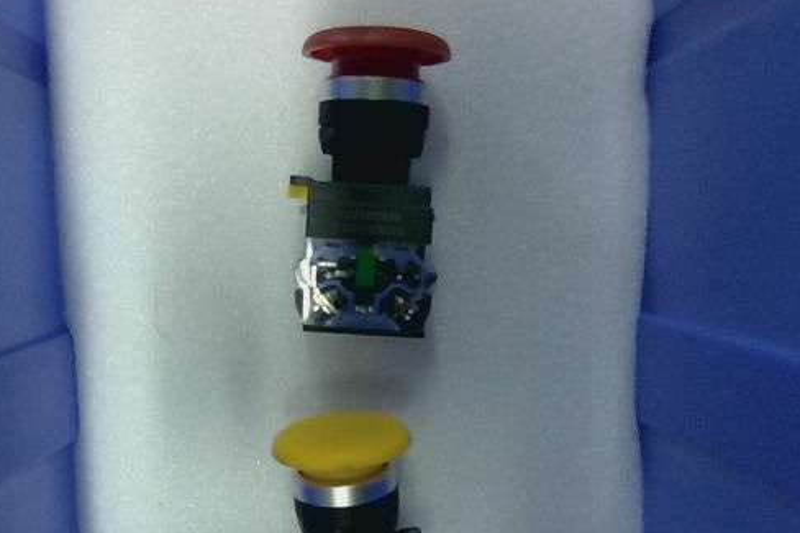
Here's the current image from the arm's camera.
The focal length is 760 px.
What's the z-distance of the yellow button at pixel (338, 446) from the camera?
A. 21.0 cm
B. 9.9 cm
A. 21.0 cm
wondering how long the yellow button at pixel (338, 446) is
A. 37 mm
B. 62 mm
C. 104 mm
A. 37 mm
